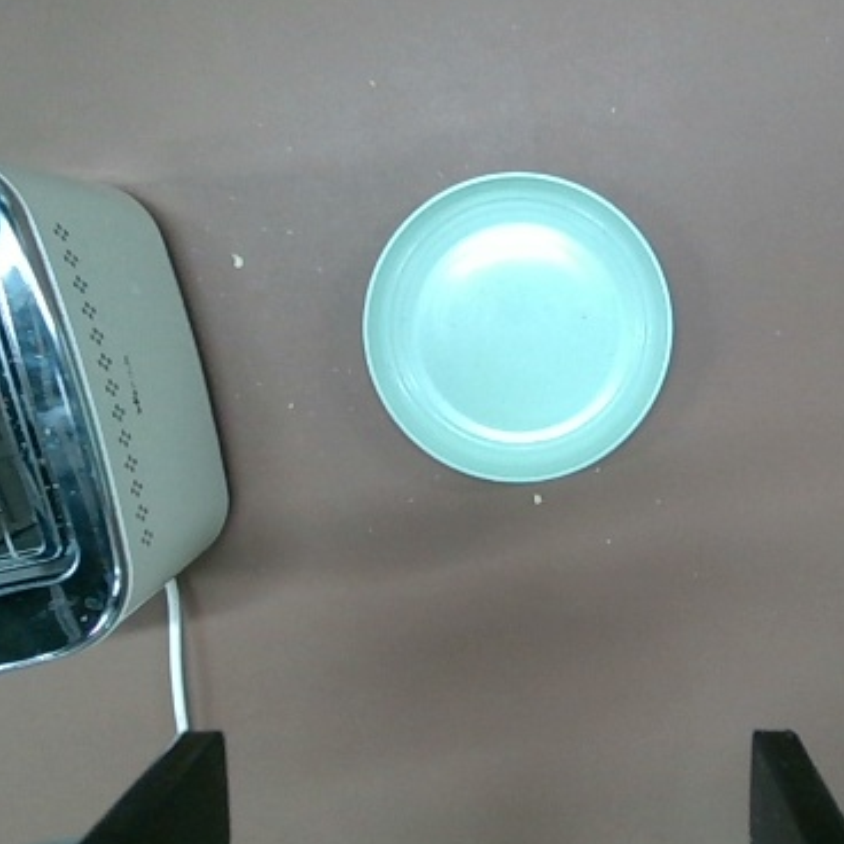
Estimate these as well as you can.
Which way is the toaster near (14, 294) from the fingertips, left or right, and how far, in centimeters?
left by 23.4 centimeters
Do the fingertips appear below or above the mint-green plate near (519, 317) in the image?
below
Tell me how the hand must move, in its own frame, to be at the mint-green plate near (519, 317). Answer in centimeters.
left by 1.0 centimeters, up by 8.8 centimeters, forward by 43.3 centimeters
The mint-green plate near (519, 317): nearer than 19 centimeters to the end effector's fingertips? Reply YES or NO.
NO
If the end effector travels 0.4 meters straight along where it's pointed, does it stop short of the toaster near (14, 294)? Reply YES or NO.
NO
